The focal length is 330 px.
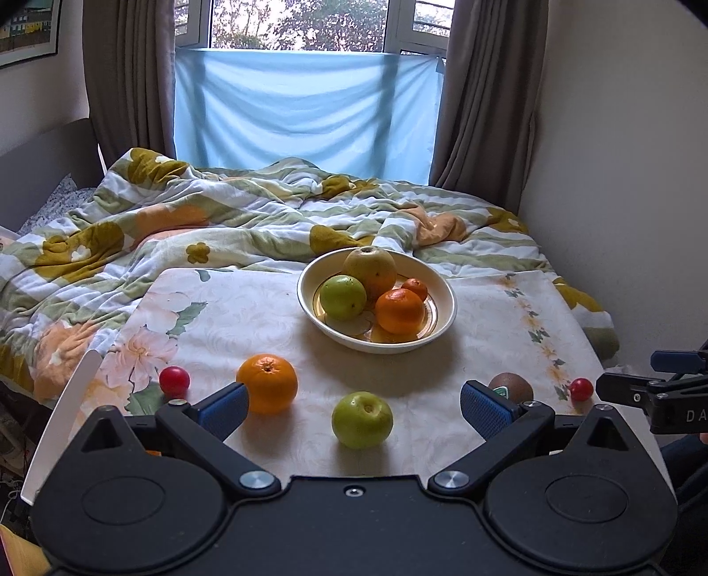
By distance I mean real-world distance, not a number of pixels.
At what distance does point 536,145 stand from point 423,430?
1.35m

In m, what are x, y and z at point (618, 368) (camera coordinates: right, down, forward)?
(0.719, 0.159, 0.678)

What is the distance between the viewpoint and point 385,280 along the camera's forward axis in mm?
390

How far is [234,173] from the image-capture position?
48.57 inches

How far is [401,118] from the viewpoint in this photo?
1.33 m

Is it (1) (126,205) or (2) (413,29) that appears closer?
(1) (126,205)

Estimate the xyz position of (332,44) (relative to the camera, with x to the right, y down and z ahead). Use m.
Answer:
(-0.096, -1.168, 1.105)

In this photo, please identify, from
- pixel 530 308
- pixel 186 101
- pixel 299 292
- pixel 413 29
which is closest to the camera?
pixel 299 292

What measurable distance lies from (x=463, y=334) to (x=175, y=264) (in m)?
0.66

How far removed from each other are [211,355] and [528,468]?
1.089ft

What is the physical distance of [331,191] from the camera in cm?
112.9

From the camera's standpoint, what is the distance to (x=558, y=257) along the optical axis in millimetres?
1042

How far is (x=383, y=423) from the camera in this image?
252 millimetres

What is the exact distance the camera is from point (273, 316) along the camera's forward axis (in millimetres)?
385

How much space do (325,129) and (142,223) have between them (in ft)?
3.07

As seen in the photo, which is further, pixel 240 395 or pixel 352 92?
pixel 352 92

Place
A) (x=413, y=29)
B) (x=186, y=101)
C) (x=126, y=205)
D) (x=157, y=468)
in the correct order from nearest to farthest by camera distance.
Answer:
1. (x=157, y=468)
2. (x=126, y=205)
3. (x=413, y=29)
4. (x=186, y=101)

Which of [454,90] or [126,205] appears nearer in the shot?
[126,205]

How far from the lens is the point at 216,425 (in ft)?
0.36

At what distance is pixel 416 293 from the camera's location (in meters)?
0.40

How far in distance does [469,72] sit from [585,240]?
81.2 centimetres

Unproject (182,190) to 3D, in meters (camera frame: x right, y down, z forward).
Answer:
(-0.519, -0.363, 0.855)

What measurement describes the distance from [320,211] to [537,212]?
34.45 inches
